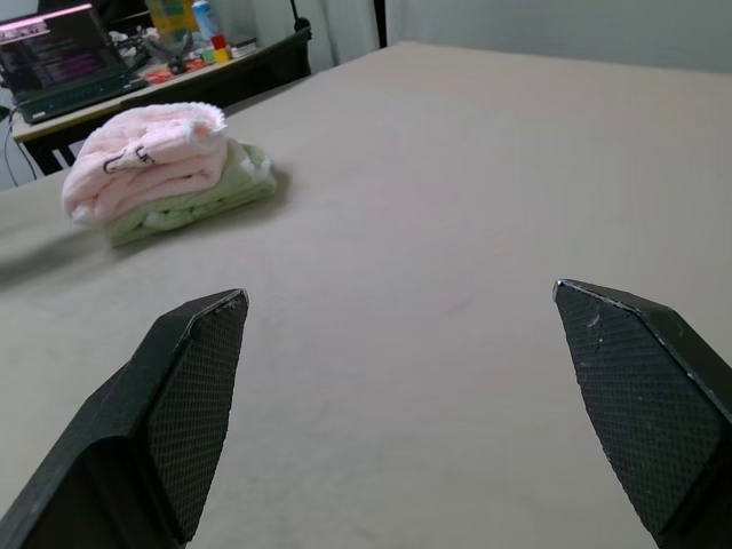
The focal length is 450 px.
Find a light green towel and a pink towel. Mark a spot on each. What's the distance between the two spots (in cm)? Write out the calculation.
Light green towel: pixel (247, 182), depth ≈ 46.2 cm
Pink towel: pixel (156, 151), depth ≈ 41.1 cm
Difference in the image plane ≈ 7.4 cm
Depth difference = 46.2 - 41.1 = 5.1 cm
Total distance = √(difference in the image plane² + depth difference²) = √(7.4² + 5.1²) = 9.0 cm
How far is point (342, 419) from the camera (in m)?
0.236
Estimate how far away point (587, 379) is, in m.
0.090
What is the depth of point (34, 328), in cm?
37.0
